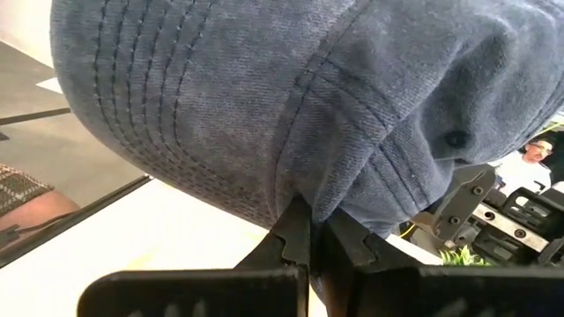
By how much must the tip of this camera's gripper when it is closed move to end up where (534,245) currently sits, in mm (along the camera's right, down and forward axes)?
(152, 39, 77)

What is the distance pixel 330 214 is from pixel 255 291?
0.054 meters

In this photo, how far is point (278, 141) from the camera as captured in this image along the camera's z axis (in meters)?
0.097

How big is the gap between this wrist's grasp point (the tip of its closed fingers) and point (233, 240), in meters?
0.492

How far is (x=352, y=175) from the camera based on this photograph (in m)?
0.087

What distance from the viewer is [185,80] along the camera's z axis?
0.096 metres

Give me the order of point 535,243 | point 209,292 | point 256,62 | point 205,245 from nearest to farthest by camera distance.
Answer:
point 209,292, point 256,62, point 535,243, point 205,245

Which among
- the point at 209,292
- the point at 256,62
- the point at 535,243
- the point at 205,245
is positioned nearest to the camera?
the point at 209,292

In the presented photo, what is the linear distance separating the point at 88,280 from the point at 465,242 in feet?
1.486

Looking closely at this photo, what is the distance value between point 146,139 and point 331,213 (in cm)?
7.8

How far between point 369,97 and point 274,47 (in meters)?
0.033

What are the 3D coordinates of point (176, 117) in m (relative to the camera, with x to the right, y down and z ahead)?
(-0.040, -0.015, 0.103)

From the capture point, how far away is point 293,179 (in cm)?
10.3

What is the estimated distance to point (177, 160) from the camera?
0.116m

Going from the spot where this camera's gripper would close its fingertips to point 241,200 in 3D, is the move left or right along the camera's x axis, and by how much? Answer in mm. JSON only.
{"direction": "left", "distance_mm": 31}

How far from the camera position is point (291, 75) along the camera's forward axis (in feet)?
0.289

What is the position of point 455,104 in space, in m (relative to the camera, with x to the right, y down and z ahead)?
(0.058, -0.019, 0.097)

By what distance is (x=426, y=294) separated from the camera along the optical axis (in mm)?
35

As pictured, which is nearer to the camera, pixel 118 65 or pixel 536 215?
pixel 118 65

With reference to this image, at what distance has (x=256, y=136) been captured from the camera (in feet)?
0.326

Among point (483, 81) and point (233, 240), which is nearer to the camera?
point (483, 81)

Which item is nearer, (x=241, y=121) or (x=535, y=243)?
(x=241, y=121)

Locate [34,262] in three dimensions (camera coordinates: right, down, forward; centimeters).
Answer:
(-33.8, 13.9, 37.6)

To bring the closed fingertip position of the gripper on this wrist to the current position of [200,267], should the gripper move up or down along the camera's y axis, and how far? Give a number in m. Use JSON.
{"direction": "down", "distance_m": 0.165}

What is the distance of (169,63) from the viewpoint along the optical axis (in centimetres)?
9.5

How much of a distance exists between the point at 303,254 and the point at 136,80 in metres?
0.082

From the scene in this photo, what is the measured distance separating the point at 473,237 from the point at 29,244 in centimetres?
53.5
